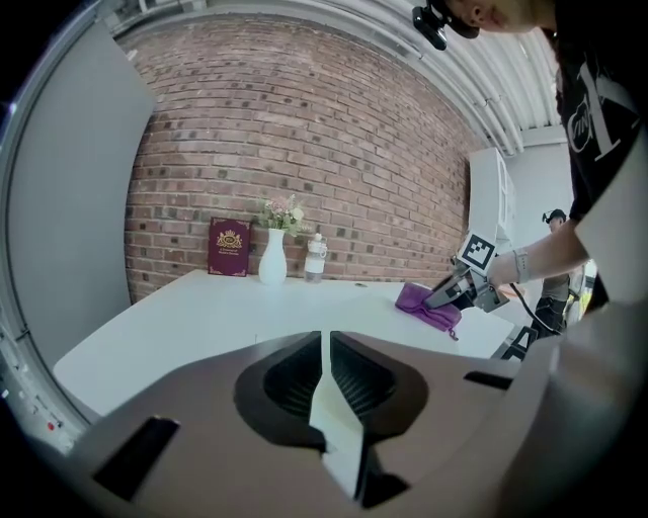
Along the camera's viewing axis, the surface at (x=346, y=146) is 25 inches out.
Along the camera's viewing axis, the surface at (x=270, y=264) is 20 inches out.
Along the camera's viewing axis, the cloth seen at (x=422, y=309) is 12 inches out.
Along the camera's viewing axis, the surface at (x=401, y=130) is 28 inches out.
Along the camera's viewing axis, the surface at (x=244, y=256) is 22 inches out.
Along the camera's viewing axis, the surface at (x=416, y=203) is 33 inches out.
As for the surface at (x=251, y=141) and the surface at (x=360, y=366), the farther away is the surface at (x=251, y=141).
